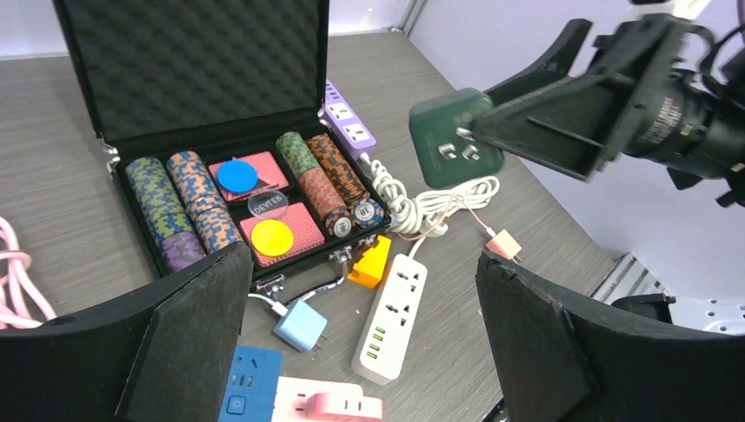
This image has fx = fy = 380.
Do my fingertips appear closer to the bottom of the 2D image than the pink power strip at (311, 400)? no
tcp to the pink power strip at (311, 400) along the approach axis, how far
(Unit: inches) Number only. 0.3
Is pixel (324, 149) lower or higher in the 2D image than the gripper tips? higher
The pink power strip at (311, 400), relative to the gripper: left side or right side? left
